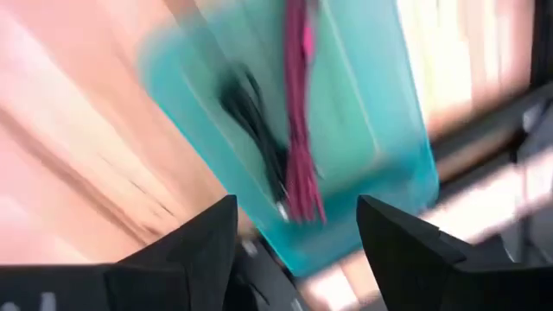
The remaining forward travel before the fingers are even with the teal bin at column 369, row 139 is 0.147 meters.
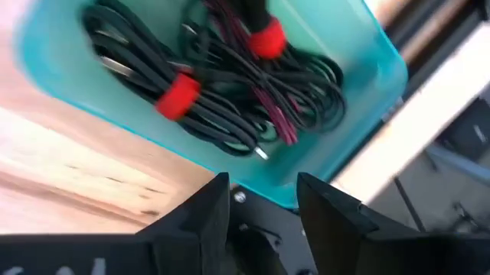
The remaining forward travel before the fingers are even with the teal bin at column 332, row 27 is 0.129 meters.
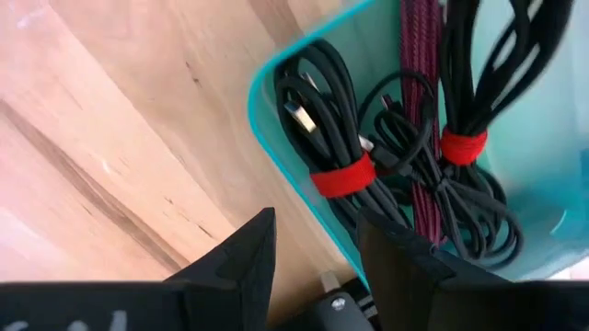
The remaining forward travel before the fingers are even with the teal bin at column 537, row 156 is 0.113 meters.
